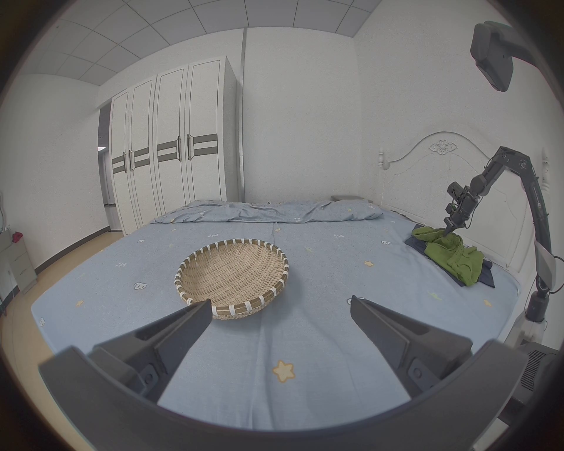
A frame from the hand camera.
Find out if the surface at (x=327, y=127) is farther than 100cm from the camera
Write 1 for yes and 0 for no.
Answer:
1
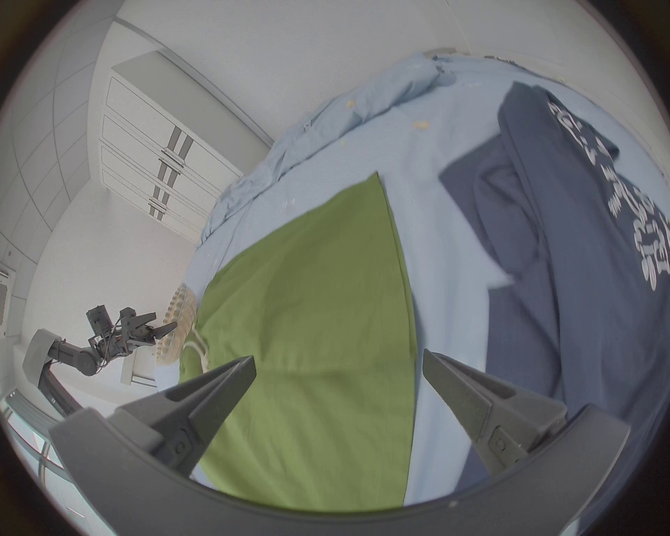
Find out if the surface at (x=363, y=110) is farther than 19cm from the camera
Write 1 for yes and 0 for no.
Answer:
1
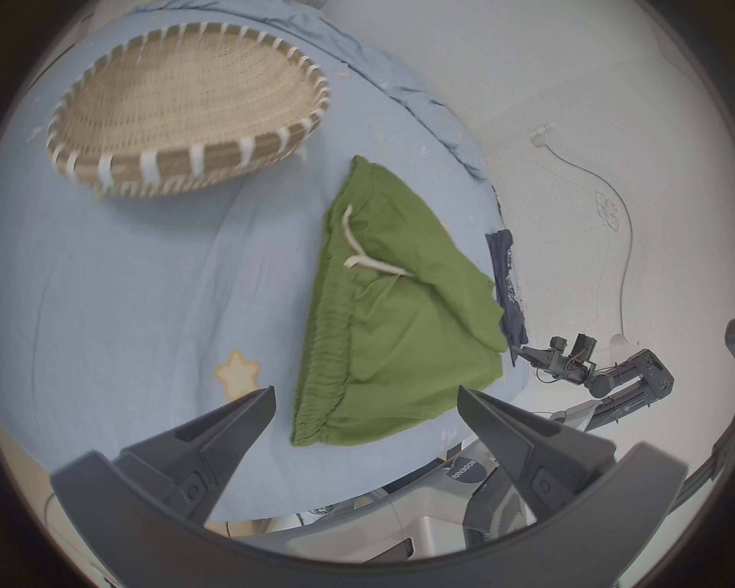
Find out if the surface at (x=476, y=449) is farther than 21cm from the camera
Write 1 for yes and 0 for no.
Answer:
1
